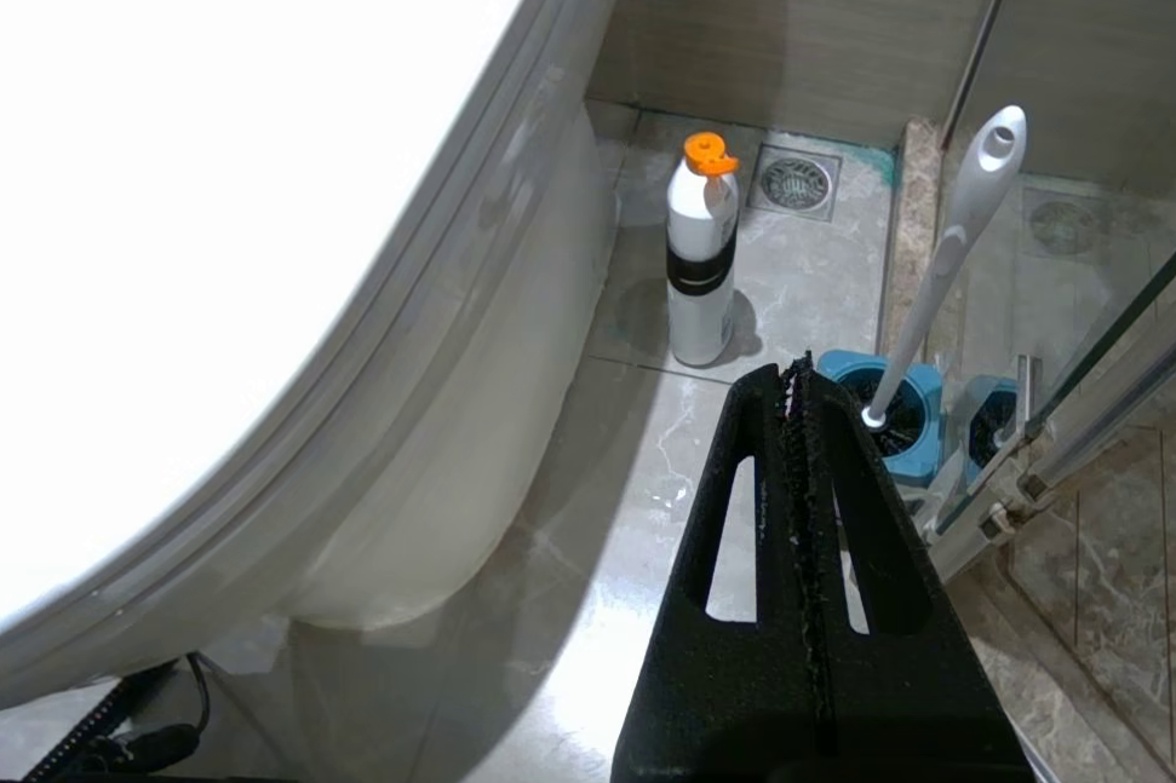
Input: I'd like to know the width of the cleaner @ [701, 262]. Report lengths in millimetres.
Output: 56 millimetres.
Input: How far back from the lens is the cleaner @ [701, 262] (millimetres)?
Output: 635 millimetres.
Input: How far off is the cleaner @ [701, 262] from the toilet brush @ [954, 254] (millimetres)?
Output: 257 millimetres.
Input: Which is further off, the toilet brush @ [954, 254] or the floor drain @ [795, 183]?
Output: The floor drain.
